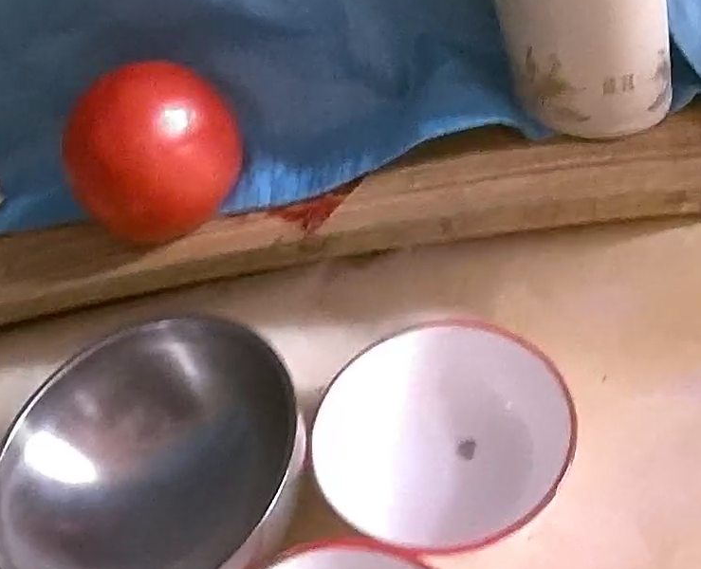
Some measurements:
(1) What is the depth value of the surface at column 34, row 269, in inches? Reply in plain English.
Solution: About 11.7 in from the camera.
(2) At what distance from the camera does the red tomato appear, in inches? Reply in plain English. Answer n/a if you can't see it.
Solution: 9.6 in, roughly.
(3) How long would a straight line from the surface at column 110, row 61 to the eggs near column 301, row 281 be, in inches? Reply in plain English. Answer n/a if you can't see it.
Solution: n/a
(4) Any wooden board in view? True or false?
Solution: true
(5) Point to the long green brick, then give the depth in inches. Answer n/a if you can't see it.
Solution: n/a
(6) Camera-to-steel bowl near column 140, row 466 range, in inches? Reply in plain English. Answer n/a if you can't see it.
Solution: Estimated at 10.1 in.
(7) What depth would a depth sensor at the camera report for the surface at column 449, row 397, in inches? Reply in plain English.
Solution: The depth is 10.1 in.
